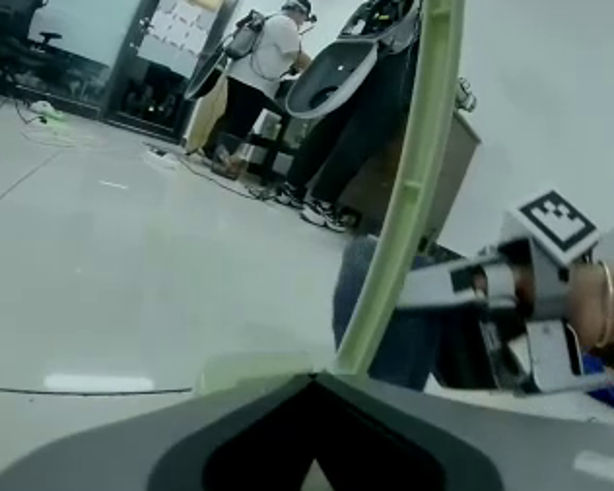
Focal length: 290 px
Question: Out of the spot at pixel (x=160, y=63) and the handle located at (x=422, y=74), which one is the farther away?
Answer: The spot at pixel (x=160, y=63)

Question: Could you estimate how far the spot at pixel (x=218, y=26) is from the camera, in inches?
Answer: 110 inches

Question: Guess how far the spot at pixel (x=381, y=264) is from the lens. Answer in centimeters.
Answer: 12 centimeters

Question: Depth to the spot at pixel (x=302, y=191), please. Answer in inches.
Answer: 61 inches

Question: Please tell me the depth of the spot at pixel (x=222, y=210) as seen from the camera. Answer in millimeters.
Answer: 908 millimeters

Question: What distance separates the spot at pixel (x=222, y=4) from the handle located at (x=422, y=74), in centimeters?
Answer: 388 centimeters

